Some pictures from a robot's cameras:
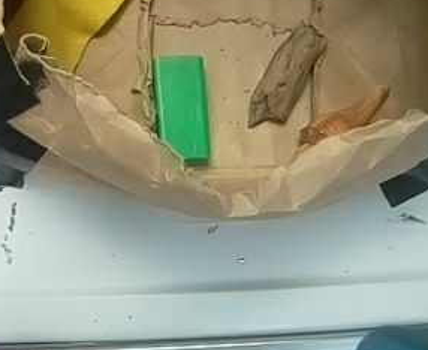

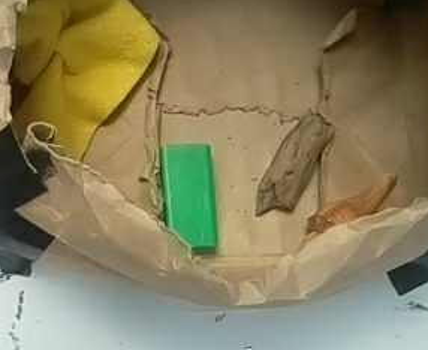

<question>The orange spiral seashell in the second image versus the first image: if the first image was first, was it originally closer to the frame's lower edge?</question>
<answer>no</answer>
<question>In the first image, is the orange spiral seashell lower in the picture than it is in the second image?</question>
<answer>no</answer>
